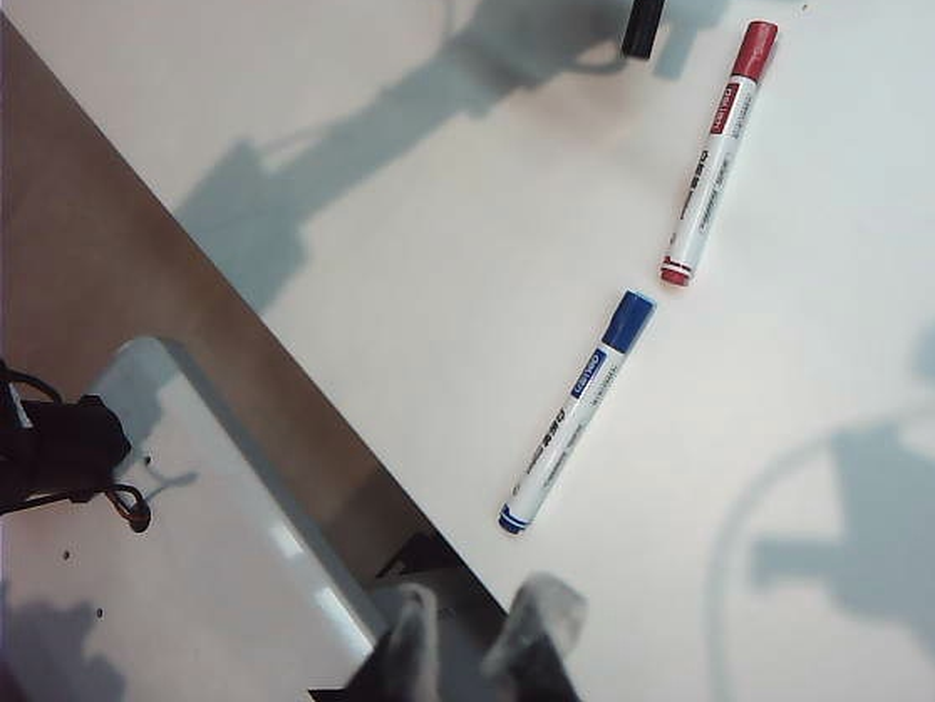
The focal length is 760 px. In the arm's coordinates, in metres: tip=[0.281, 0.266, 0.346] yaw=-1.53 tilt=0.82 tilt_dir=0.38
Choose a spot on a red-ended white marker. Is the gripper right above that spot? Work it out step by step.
Red-ended white marker: pixel (709, 181)
Where the gripper would land: (747, 499)
Gap right in the picture ≈ -0.010 m
Gap up in the picture ≈ 0.162 m
Picture right, in the arm's axes = (cos(yaw), sin(yaw)) = (cos(-1.53), sin(-1.53)) = (0.041, -0.999)
Picture up, in the arm's axes = (-sin(yaw), cos(yaw)) = (0.999, 0.041)
Move = gap right × picture right + gap up × picture up = -0.010 × (0.041, -0.999) + 0.162 × (0.999, 0.041) = (0.161, 0.017) m
Target = tip + move = (0.281, 0.266) + (0.161, 0.017) = (0.442, 0.283) m
Length of the move = √(0.161² + 0.017²) = 0.162 m
Lined up (within 0.02 m)? 0.162 ≥ 0.02, so no
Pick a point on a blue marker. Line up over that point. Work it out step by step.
Blue marker: pixel (600, 367)
Where the gripper would land: (747, 499)
Gap right in the picture ≈ -0.070 m
Gap up in the picture ≈ 0.066 m
Picture right, in the arm's axes = (cos(yaw), sin(yaw)) = (cos(-1.53), sin(-1.53)) = (0.041, -0.999)
Picture up, in the arm's axes = (-sin(yaw), cos(yaw)) = (0.999, 0.041)
Move = gap right × picture right + gap up × picture up = -0.070 × (0.041, -0.999) + 0.066 × (0.999, 0.041) = (0.063, 0.073) m
Target = tip + move = (0.281, 0.266) + (0.063, 0.073) = (0.344, 0.339) m
Length of the move = √(0.063² + 0.073²) = 0.096 m
Already lined up (within 0.02 m)? 0.096 ≥ 0.02, so no
